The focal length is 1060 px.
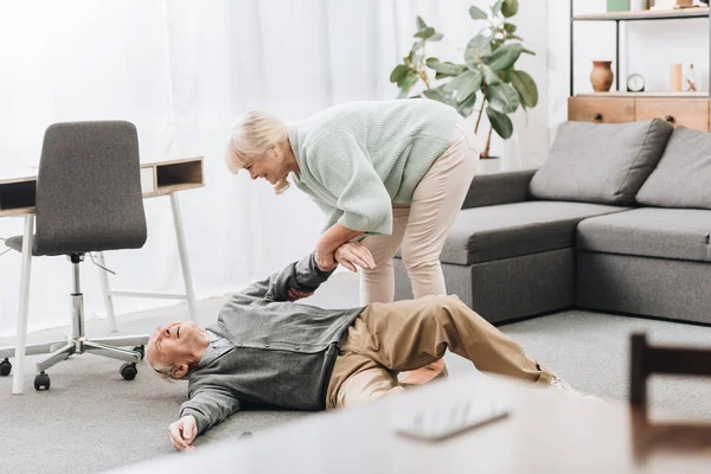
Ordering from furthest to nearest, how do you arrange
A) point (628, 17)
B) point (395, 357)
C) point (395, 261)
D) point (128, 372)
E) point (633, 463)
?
point (628, 17)
point (395, 261)
point (128, 372)
point (395, 357)
point (633, 463)

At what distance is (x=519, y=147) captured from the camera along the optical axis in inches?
259

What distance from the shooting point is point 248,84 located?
5418 millimetres

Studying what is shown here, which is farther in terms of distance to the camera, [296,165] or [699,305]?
[699,305]

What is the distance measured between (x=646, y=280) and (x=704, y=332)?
0.34m

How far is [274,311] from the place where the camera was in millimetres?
3170

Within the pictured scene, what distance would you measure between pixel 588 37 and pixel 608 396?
3.46 m

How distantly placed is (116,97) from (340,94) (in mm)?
1393

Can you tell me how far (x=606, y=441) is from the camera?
1.21 metres

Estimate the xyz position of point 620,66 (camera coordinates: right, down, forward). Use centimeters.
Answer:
(153, -99, 612)

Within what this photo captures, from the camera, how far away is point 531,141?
6.57 metres

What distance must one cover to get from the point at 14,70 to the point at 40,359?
1463 mm

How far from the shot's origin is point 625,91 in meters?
6.00

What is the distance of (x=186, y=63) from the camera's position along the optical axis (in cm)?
519

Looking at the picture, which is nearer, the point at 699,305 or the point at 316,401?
the point at 316,401

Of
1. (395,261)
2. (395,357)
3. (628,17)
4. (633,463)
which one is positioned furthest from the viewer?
(628,17)

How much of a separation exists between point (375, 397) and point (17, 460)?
1036 millimetres

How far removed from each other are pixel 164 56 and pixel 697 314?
273 centimetres

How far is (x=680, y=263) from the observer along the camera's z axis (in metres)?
4.22

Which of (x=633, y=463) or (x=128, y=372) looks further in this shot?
(x=128, y=372)

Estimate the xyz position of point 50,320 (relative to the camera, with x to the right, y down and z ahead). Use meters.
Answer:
(-1.38, 0.38, 4.79)

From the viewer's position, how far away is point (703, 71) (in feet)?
18.7

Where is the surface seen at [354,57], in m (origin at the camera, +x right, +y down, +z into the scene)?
(0.00, -1.00, 5.91)
